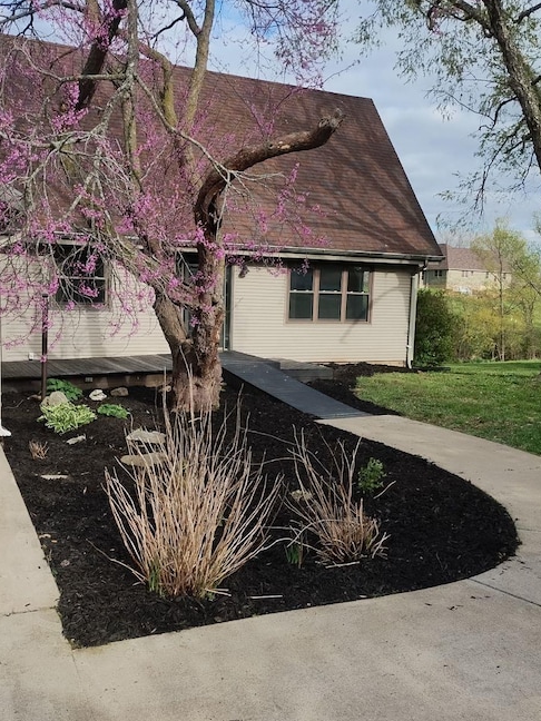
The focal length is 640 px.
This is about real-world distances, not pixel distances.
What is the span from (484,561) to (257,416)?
15.6 ft

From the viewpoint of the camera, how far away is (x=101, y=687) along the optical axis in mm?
2642

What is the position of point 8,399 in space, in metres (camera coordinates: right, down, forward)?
(-3.87, 0.59, 9.34)

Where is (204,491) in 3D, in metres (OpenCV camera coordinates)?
(-0.42, 0.83, 4.00)

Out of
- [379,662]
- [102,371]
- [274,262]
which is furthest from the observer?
[274,262]

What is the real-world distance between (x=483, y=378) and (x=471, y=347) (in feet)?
34.6

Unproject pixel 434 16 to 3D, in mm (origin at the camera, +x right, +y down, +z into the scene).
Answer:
(3601, -7553, 14342)

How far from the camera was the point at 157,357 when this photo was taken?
41.0 feet

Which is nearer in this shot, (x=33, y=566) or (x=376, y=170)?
(x=33, y=566)

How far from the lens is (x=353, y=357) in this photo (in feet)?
50.4

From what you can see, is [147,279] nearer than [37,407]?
Yes

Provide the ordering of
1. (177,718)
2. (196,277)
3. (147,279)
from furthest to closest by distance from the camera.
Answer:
(196,277) → (147,279) → (177,718)

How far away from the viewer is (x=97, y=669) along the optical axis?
2.78 metres

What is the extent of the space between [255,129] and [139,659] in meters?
11.7

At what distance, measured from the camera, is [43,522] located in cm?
464

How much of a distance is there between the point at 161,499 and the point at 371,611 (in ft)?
4.40

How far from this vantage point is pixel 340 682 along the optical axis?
8.96ft

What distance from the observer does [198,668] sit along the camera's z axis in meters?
2.83

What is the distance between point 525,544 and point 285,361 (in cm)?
894

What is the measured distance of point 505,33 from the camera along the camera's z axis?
13466 millimetres

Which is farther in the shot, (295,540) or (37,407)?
(37,407)

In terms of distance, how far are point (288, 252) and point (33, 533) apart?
9.97 m

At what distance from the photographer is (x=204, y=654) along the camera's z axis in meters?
2.95
